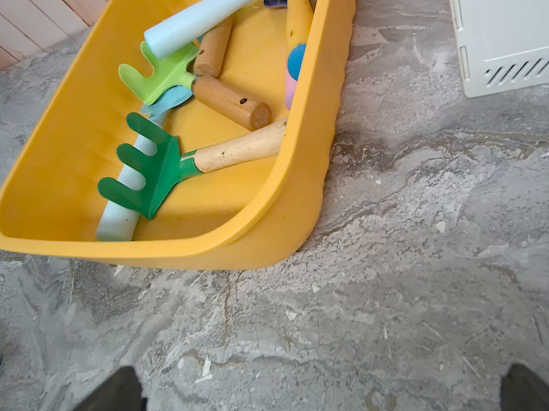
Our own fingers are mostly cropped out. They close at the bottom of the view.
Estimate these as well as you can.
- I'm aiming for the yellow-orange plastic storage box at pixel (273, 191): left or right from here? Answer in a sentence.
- To bring the tool in line with the yellow-orange plastic storage box at pixel (273, 191), nudge it left.
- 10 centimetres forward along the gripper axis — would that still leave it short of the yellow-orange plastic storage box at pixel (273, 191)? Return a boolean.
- False
